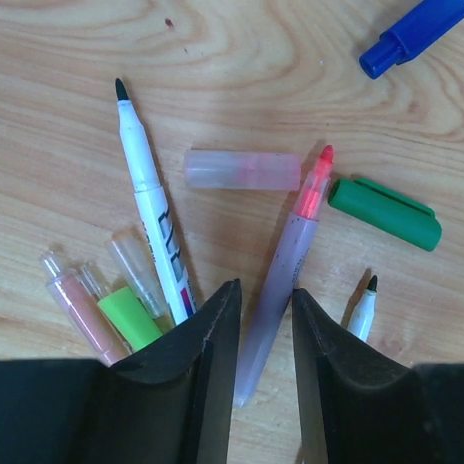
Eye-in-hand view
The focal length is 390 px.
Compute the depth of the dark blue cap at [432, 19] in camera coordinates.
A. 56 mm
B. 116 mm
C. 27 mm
B.
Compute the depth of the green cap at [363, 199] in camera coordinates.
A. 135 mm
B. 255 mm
A.
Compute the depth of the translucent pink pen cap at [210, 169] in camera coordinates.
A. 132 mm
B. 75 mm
A.
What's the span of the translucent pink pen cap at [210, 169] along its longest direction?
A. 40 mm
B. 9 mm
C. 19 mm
A.
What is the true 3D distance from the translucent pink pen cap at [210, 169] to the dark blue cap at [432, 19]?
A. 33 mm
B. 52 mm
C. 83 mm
C.
